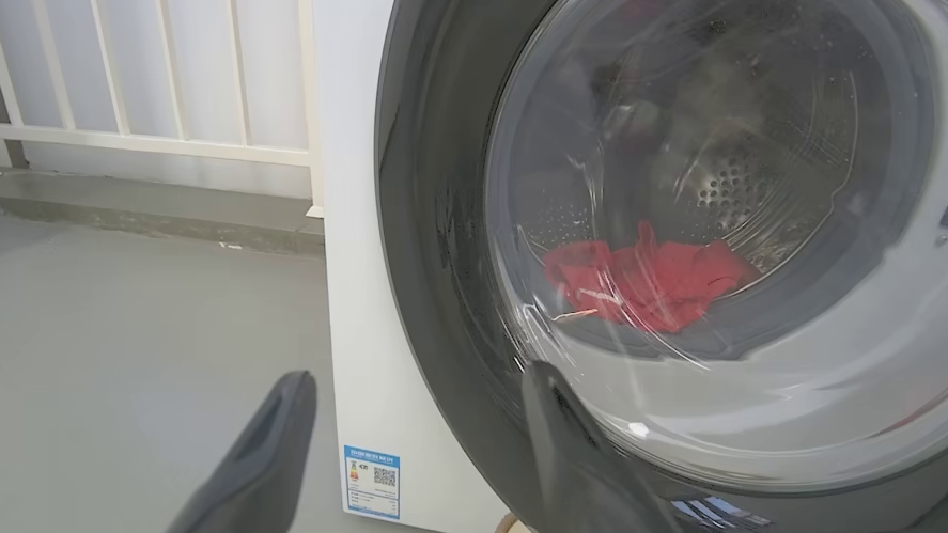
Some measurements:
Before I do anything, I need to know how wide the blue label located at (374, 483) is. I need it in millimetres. 61 millimetres
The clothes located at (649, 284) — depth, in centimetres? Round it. 45 centimetres
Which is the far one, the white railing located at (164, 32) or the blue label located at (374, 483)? the white railing
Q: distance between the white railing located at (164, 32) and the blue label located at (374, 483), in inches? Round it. 38 inches
